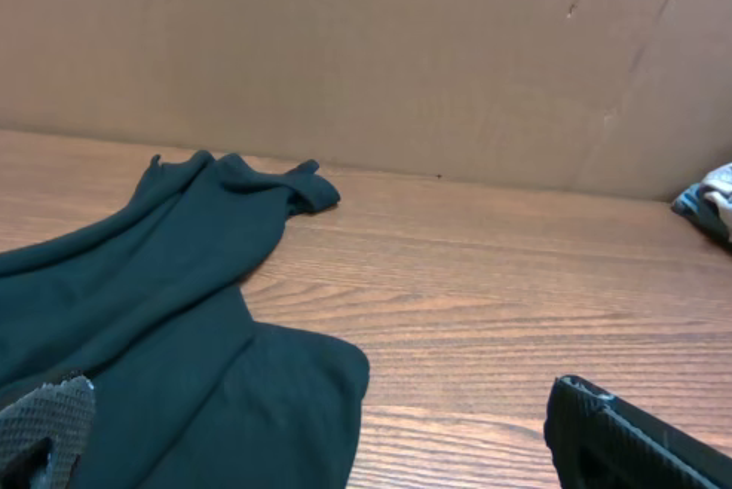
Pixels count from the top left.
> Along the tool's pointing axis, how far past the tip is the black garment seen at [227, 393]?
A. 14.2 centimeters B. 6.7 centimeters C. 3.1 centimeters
A. 14.2 centimeters
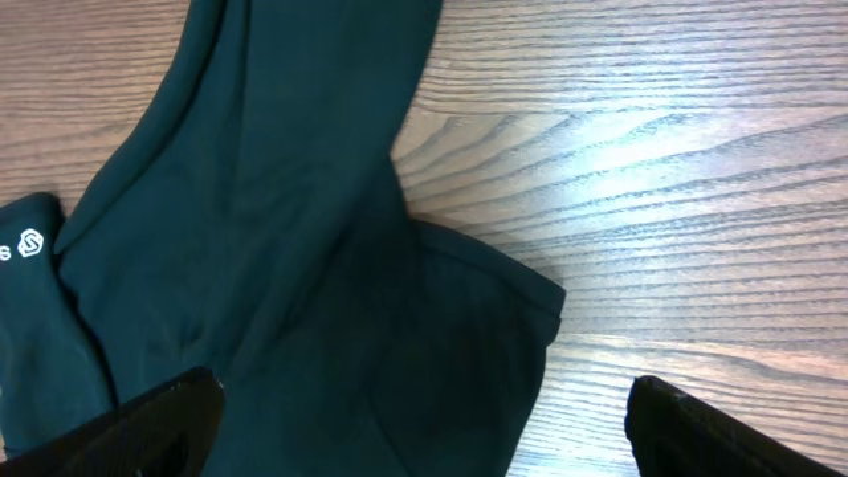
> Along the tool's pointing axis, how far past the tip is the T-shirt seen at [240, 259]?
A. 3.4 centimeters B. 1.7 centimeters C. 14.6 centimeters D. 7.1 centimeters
C. 14.6 centimeters
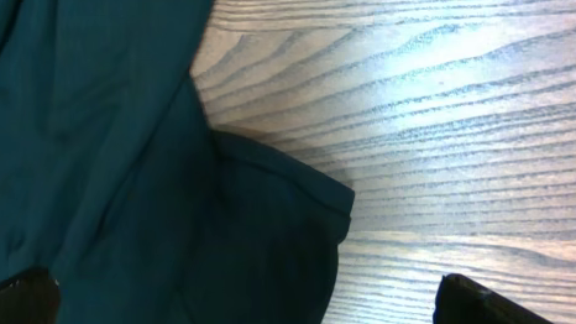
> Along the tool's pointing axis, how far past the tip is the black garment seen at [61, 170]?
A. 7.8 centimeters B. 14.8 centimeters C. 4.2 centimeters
B. 14.8 centimeters
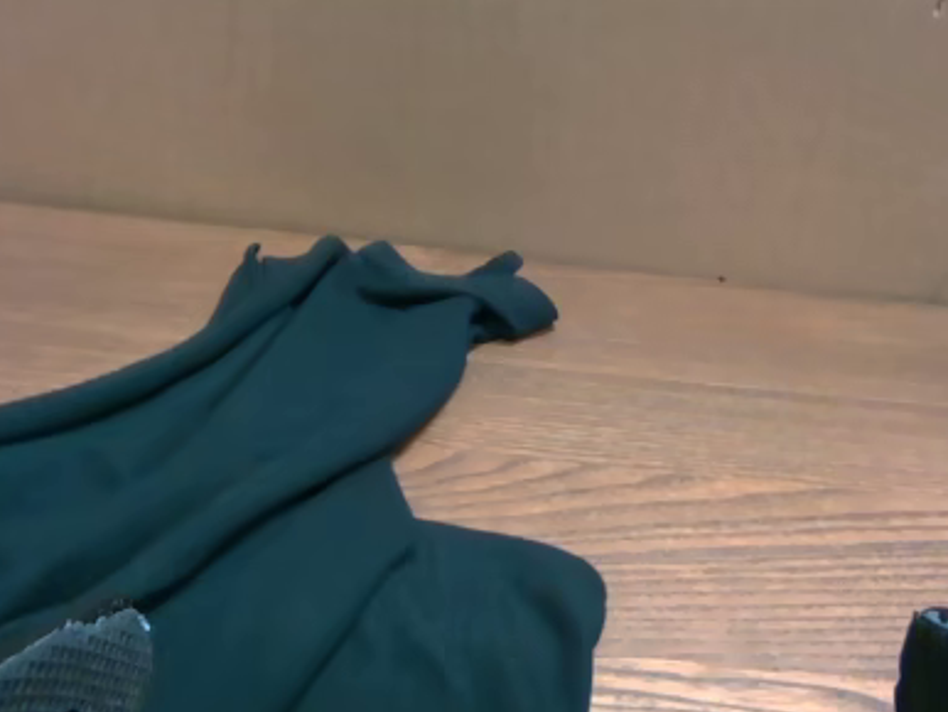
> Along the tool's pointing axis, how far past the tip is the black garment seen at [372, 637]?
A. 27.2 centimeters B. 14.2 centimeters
B. 14.2 centimeters
